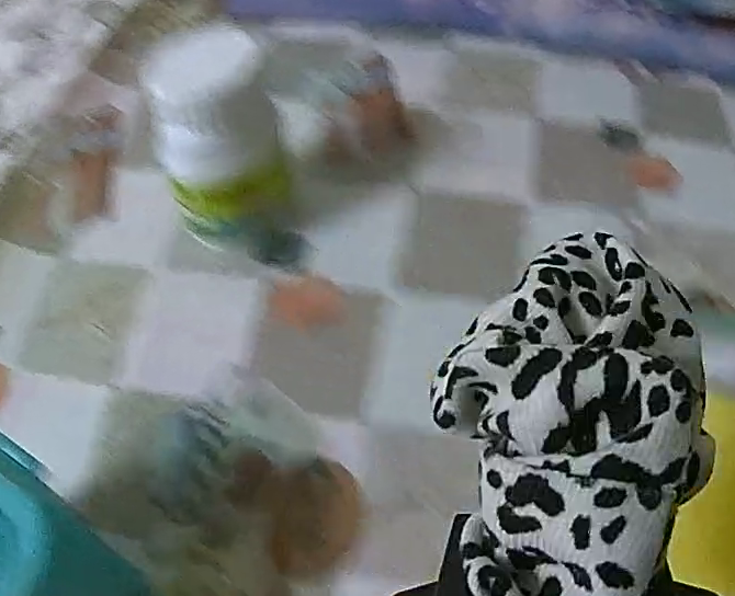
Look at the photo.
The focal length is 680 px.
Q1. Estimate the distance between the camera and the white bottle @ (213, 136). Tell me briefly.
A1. The white bottle @ (213, 136) sits 10.7 inches from the camera.

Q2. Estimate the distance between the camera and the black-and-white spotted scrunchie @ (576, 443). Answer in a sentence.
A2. The estimated depth of the black-and-white spotted scrunchie @ (576, 443) from the camera is 3.5 inches.

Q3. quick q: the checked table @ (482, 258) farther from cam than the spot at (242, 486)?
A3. yes

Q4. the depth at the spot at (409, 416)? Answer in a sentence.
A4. The distance between the lens and the spot at (409, 416) is 11.0 inches.

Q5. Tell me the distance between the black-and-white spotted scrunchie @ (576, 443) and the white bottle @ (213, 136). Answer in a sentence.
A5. The actual distance between the black-and-white spotted scrunchie @ (576, 443) and the white bottle @ (213, 136) is close to 8.8 inches.

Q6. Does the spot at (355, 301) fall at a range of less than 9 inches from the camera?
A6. no

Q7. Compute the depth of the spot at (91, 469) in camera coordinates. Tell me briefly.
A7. The depth of the spot at (91, 469) is 11.0 inches.

